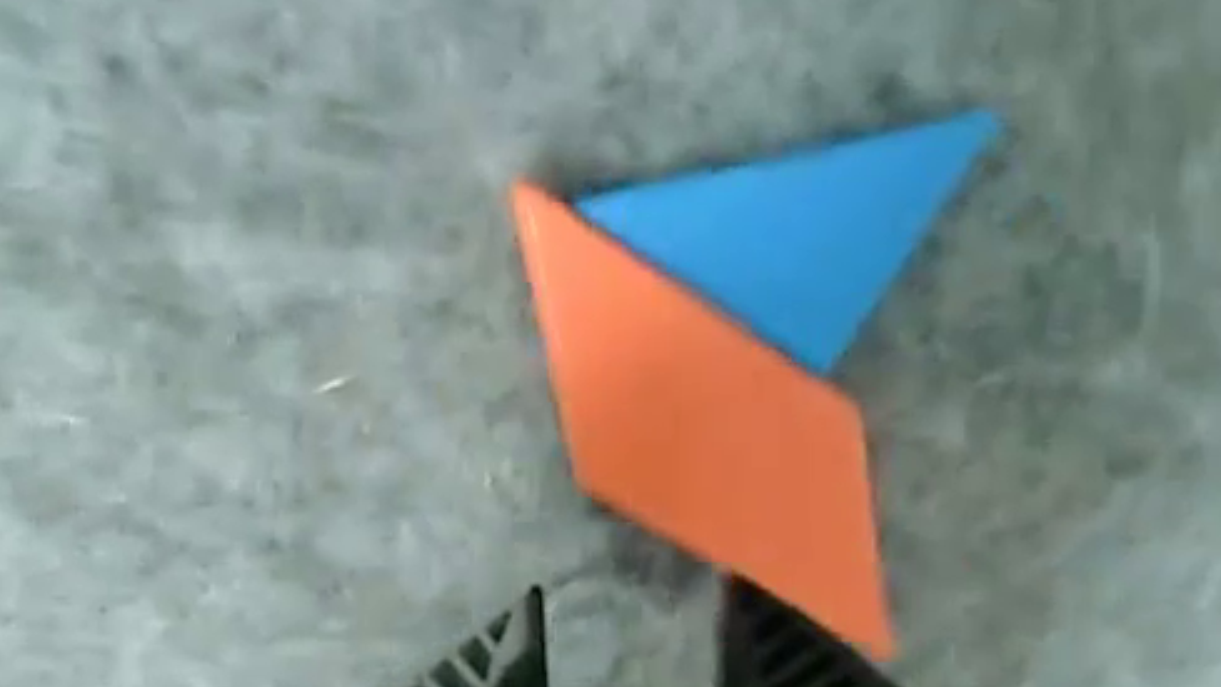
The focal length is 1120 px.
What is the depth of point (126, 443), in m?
0.13
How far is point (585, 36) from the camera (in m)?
0.13
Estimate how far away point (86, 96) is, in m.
0.12
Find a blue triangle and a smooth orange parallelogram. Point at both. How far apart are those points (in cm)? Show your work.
Blue triangle: at (790, 243), depth ≈ 13.4 cm
Smooth orange parallelogram: at (697, 430), depth ≈ 13.7 cm
Difference across the image ≈ 2.5 cm
Depth difference = 13.7 − 13.4 = 0.3 cm
Distance = √(difference across the image² + depth difference²) = √(2.5² + 0.3²) = 2.5 cm
